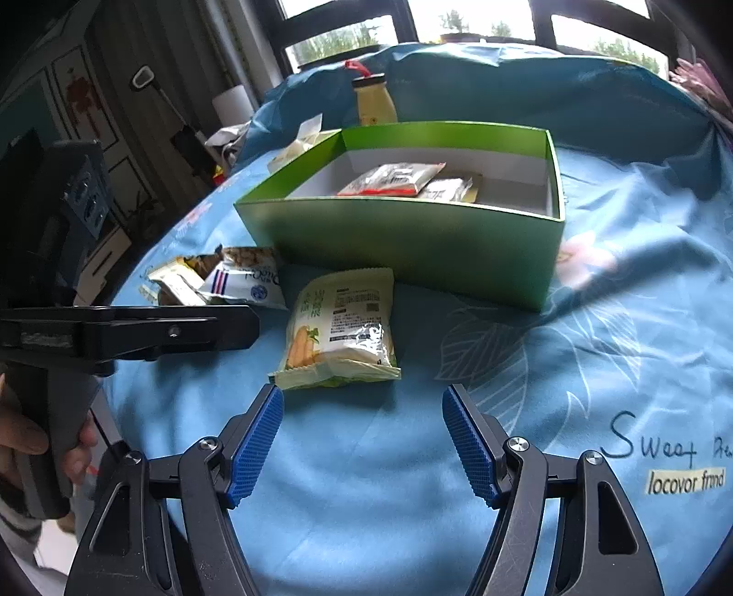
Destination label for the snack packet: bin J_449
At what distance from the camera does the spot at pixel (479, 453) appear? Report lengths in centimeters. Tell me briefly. Looks like 7.5 centimetres.
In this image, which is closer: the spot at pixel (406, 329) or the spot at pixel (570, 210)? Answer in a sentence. The spot at pixel (406, 329) is closer to the camera.
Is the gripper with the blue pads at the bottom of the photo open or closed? It is open
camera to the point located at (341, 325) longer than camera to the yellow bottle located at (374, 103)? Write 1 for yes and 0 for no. 0
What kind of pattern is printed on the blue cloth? Flowers and leaves
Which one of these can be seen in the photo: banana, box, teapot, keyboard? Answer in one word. Box
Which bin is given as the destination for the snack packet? Bin J_449
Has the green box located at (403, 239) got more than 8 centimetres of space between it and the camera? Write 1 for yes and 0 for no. 1
